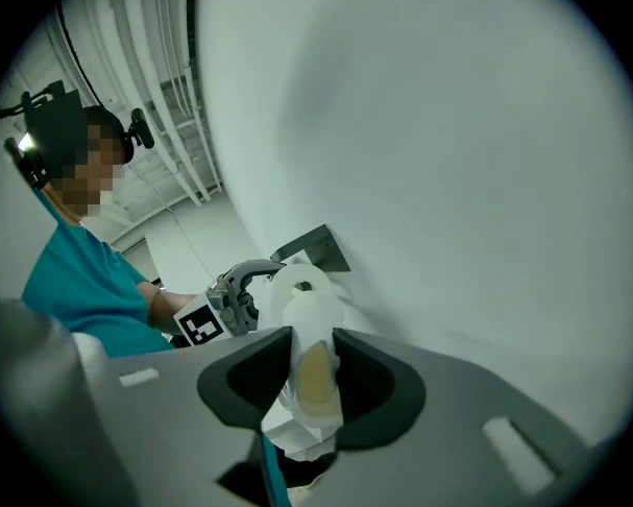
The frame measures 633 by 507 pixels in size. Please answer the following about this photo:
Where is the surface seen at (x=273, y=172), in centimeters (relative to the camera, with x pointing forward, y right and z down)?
(36.4, -10.8, -20.3)

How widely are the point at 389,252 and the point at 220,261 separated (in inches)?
95.19

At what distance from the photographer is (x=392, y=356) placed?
6.4 centimetres

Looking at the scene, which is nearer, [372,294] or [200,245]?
[372,294]

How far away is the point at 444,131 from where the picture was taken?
0.078 meters

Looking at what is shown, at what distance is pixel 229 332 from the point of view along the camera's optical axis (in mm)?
228

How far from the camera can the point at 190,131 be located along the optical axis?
3.746ft

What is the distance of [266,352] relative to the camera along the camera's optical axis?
0.244 feet

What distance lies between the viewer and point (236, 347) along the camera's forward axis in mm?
69

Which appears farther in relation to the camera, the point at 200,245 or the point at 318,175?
the point at 200,245

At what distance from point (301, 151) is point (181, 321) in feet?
1.096

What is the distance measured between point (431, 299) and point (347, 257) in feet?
0.478

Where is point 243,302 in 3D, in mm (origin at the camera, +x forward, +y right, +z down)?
(265, -132, 88)

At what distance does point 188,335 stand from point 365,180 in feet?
1.103

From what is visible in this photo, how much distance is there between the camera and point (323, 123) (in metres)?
0.165

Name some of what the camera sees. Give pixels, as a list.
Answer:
- toilet roll [302,300]

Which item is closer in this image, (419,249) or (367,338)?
(367,338)

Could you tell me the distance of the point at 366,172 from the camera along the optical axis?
158mm
